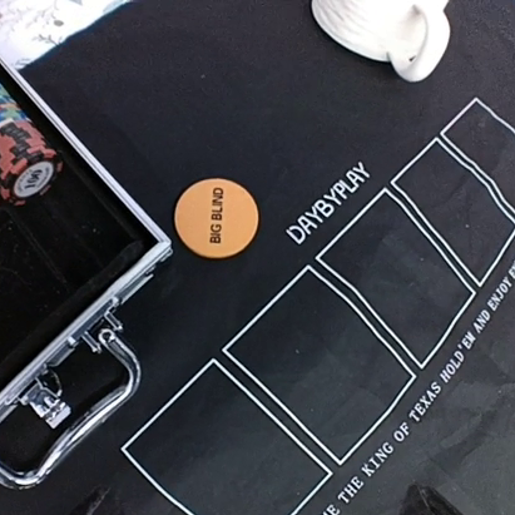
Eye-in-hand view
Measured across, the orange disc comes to 49 mm.
